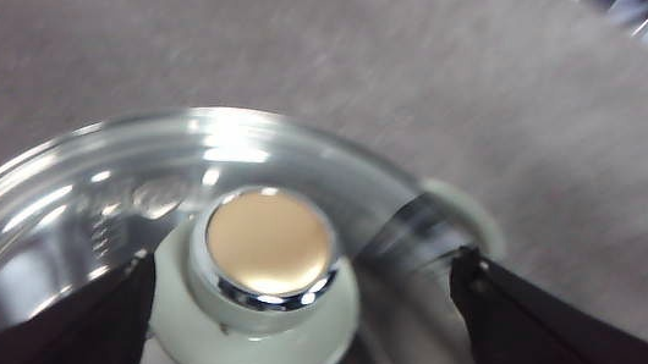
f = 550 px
Looking at the image, how far left or right of the fingertips is the knob at <267, 266>? 12 mm to the left
How far in the gripper's pointing direction does the knob at <267, 266> lie beyond the fingertips? about 27 mm
